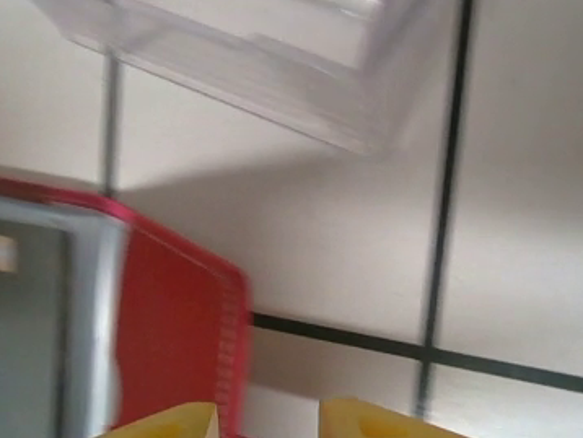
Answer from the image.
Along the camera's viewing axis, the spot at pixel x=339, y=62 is 17 cm out.
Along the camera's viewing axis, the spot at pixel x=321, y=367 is 18 cm out.
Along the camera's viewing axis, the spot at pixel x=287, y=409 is 18 cm out.
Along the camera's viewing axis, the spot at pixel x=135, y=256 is 19 cm out.
